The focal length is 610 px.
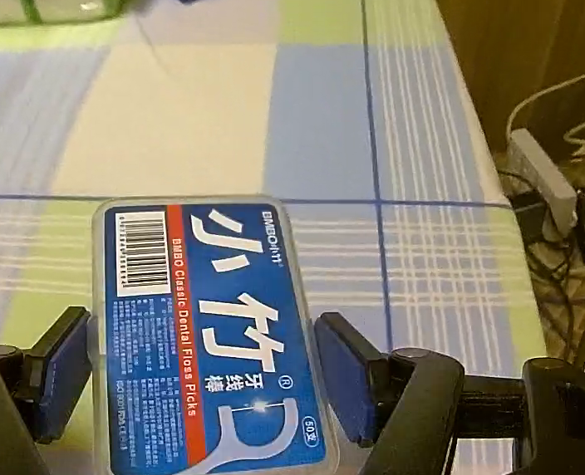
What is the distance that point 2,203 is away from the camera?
400mm

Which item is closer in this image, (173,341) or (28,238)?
(173,341)

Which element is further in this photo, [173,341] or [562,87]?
[562,87]

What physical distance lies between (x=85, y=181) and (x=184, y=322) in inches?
12.23

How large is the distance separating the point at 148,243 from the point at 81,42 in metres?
0.438

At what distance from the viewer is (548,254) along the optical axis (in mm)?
776

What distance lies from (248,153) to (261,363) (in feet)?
1.031

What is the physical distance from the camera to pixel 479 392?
0.093m

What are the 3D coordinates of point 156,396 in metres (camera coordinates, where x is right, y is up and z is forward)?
(-0.027, -0.033, 0.122)

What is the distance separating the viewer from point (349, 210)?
401mm

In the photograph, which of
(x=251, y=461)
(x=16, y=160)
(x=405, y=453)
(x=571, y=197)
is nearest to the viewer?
(x=405, y=453)

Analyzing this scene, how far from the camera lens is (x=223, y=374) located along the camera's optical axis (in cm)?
12.8

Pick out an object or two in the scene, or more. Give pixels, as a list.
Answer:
- clear dental floss pick box [209, 340]

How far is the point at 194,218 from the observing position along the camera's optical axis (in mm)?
151

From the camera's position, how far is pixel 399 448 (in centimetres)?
7.4

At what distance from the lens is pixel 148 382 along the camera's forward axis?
0.406 ft

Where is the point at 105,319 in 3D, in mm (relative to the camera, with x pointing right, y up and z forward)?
(-40, -18, 131)

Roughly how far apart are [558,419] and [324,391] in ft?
0.201
